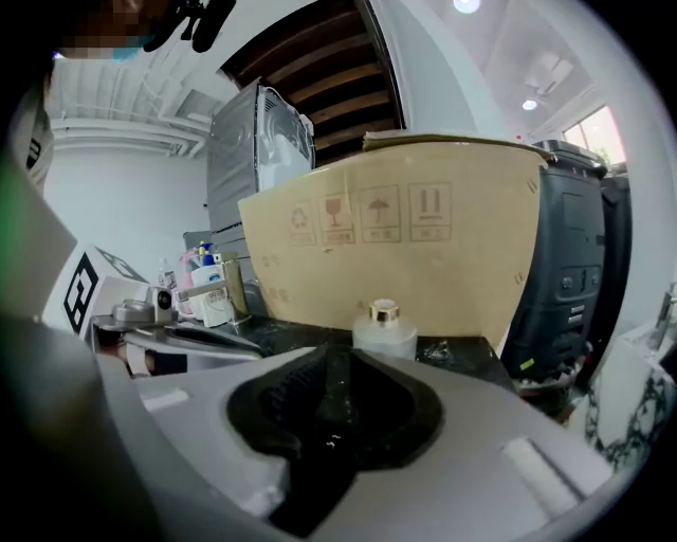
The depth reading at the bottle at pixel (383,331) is fourteen centimetres.
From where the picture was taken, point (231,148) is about sixty-three centimetres away.
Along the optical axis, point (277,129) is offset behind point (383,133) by fifty-two centimetres.
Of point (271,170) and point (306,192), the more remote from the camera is point (271,170).
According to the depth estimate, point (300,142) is eighty-four centimetres from the camera.
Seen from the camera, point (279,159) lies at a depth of sixty-nine centimetres.
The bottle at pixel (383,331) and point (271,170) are eighty-two centimetres apart.
